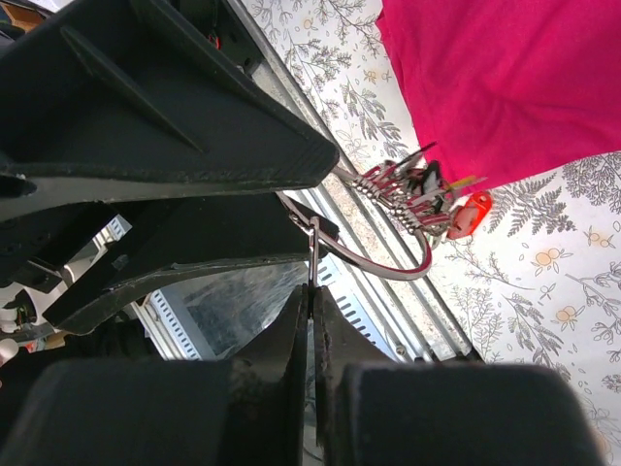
### Would a 6 centimetres slot accommodate the red tag seen at (471,214) widthwise?
Yes

### The cloth seen at (509,83) — depth?
It's 30.9 centimetres away.

### Estimate how far from the lens the red tag seen at (471,214) is.
I'd estimate 36.5 centimetres.

### What is the true length of the red tag seen at (471,214), not its size in pixels?
Looks like 5.7 centimetres.

